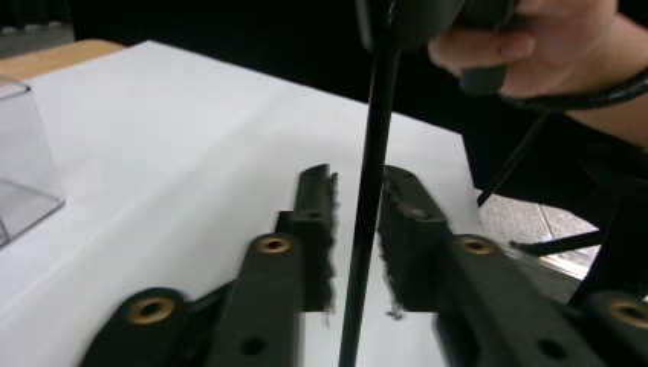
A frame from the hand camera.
From the look of it, the spot at (555, 155) is 121.6 cm from the camera.
From where the picture was taken, the spot at (45, 68) is about 42.2 cm away.
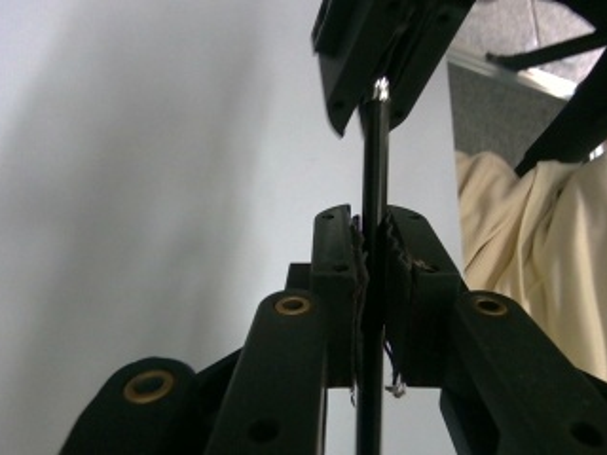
From the look of it, the spot at (14, 412) is 14.6 cm from the camera.
From where the picture was taken, the spot at (291, 427) is about 4.9 cm away.
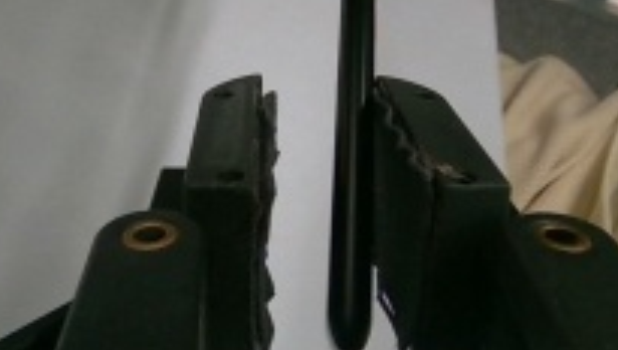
From the look of it, the spot at (438, 98) is 9.9 cm from the camera.
From where the picture was taken, the spot at (532, 348) is about 6.9 cm away.
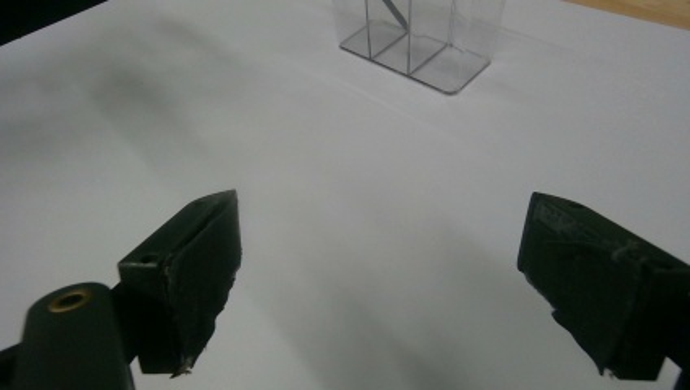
From the look of it, the spot at (251, 294) is 19.5 cm from the camera.
From where the picture was taken, the spot at (345, 361) is about 16.9 cm away.
